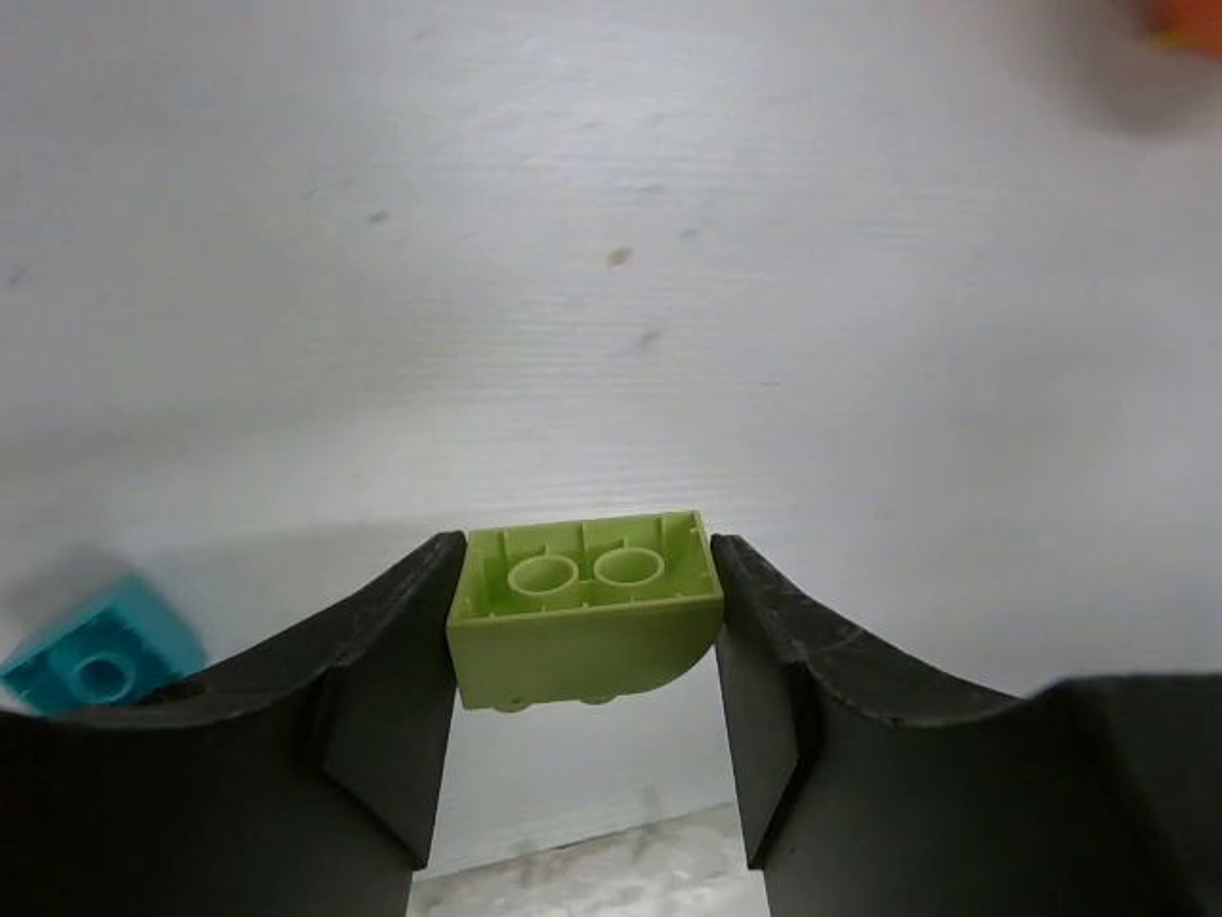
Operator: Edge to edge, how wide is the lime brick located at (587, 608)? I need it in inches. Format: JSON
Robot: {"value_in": 1.8}
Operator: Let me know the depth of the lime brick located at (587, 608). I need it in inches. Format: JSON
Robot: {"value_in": 5.0}
